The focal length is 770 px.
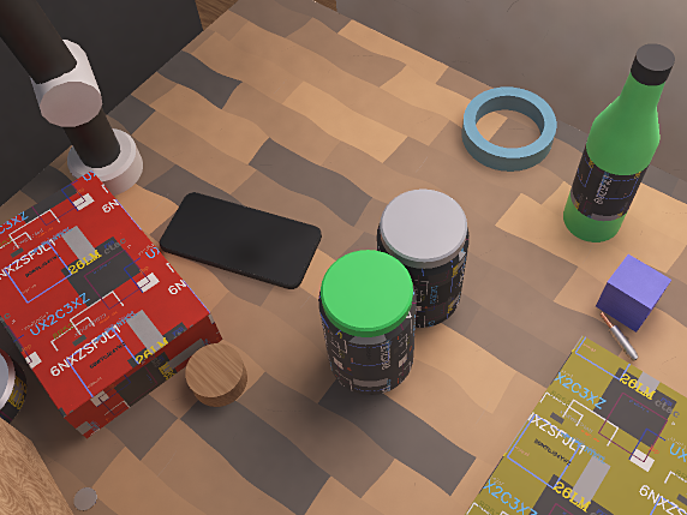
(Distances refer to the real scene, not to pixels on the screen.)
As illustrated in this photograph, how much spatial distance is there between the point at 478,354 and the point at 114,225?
0.373 meters

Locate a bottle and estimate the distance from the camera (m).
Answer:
(619, 150), 0.660 m

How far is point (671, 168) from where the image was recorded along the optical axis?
3.364 feet

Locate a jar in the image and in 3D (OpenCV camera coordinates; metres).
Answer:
(369, 321), at (0.020, 0.050, 0.598)

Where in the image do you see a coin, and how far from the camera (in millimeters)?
[85,498], 677 millimeters

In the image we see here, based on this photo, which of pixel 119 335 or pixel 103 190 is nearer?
pixel 119 335

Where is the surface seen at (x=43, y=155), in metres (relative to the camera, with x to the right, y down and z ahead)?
(-0.427, -0.146, 1.108)

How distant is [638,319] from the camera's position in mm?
710

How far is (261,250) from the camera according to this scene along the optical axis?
2.592 ft

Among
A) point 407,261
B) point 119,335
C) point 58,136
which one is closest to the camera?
point 407,261

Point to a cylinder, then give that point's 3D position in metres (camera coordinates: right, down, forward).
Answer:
(216,375), at (-0.115, 0.107, 0.704)

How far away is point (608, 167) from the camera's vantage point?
2.231ft

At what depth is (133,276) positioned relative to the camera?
723 millimetres

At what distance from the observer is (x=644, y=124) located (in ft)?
2.101

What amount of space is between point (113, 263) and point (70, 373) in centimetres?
11.2

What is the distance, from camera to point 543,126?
0.840 m

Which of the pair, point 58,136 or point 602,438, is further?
point 58,136

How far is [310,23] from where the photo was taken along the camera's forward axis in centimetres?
96.9

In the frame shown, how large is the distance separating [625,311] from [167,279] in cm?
43.0

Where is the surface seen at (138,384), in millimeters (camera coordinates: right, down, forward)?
(-185, 115, 702)

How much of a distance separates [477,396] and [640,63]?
32.2cm
